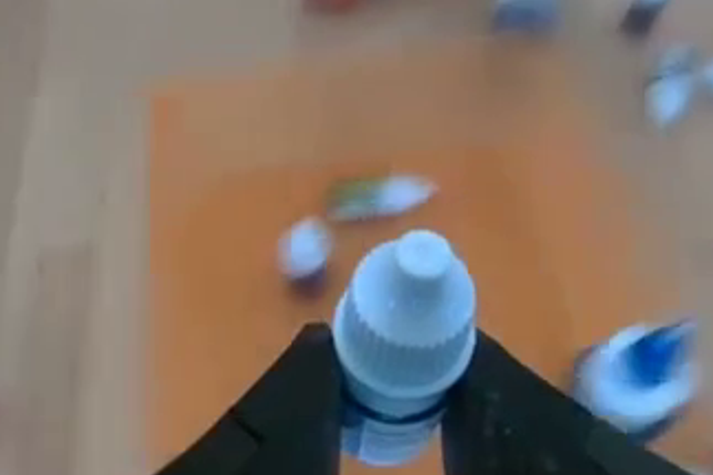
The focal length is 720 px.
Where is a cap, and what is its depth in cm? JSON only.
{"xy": [402, 323], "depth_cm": 8.4}
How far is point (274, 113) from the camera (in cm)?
39.4
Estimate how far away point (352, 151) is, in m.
0.379
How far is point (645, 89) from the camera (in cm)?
39.2
